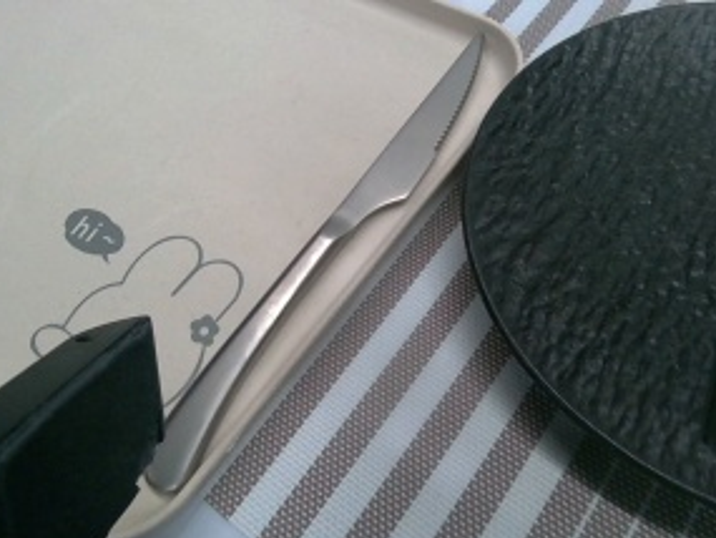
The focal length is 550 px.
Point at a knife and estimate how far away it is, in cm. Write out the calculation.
Position in the image: (385, 187)
Edge pixels: (151, 481), (479, 61)
Size in pixels = sqrt((479 - 151)**2 + (481 - 61)**2) = 533 px
True size ~ 21.8 cm
Distance from the camera = focal length * true size / size in pixels = 550 * 21.8 / 533 = 22.5 cm
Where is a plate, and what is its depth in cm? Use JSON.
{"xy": [687, 179], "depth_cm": 20.1}
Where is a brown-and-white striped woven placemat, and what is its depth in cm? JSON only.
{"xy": [413, 483], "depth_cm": 17.8}
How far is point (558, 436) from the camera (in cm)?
18.0
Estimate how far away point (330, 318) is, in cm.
19.9
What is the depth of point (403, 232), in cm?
21.2
